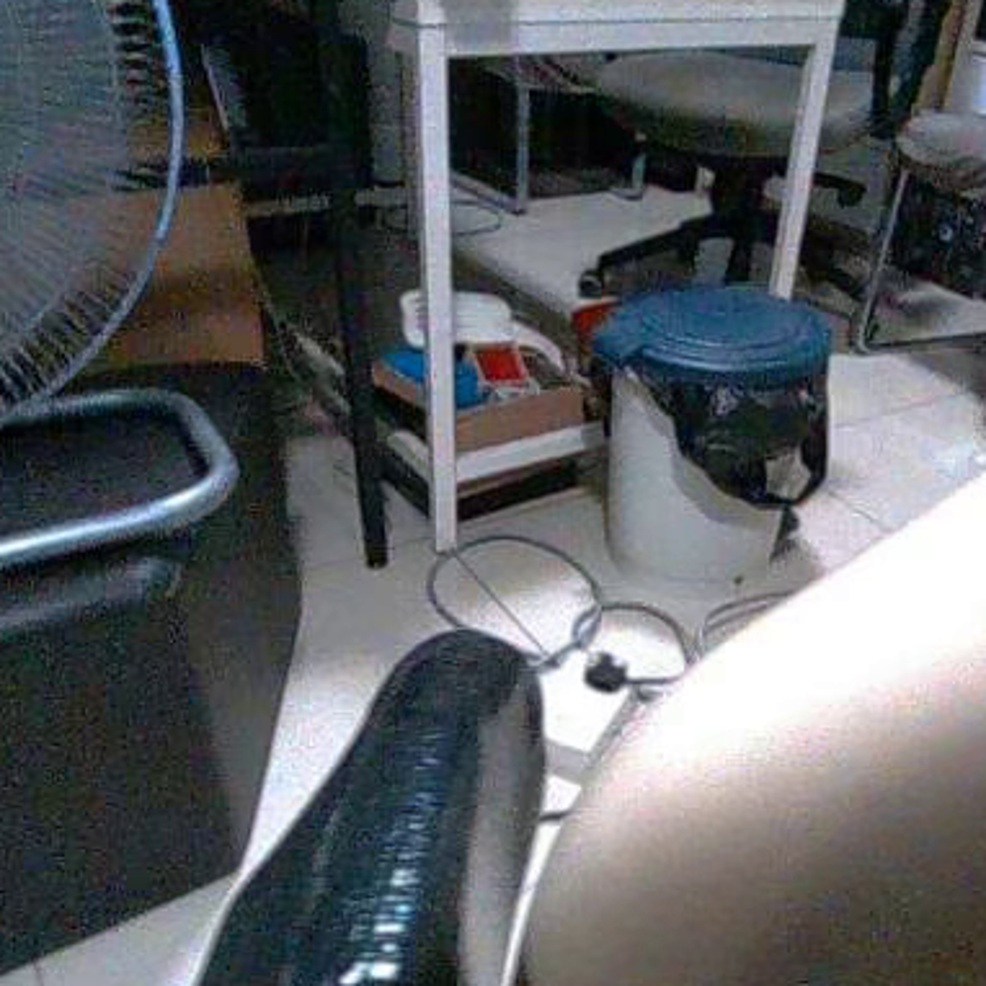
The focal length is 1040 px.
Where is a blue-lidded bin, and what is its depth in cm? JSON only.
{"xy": [718, 367], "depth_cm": 106.4}
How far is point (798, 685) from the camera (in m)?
0.061
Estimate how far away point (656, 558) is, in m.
1.218
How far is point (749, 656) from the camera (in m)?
0.065
